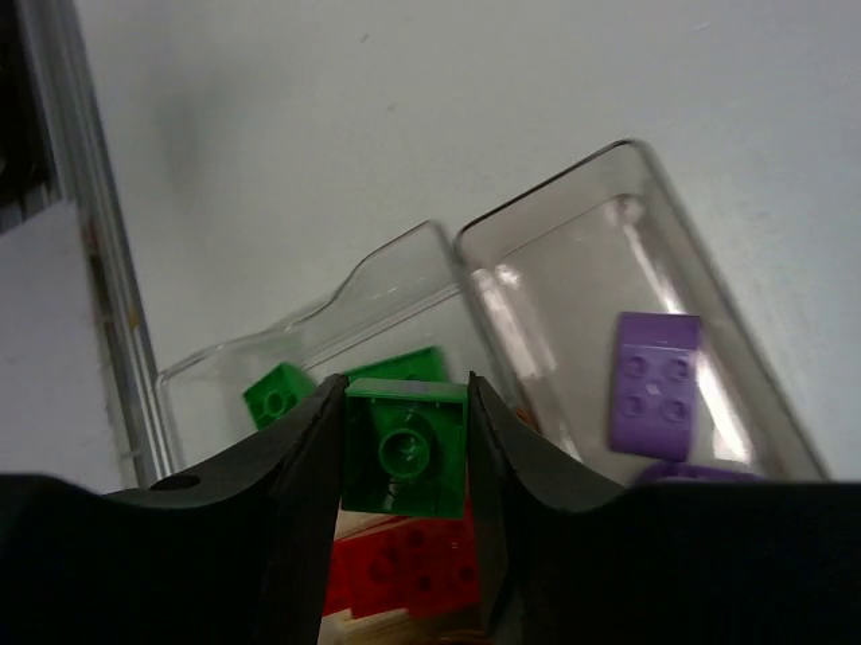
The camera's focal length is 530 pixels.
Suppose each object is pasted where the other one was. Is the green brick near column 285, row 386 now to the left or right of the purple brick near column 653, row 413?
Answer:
Right
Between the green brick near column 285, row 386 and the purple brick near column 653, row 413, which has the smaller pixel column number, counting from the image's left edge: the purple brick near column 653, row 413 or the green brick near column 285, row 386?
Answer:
The green brick
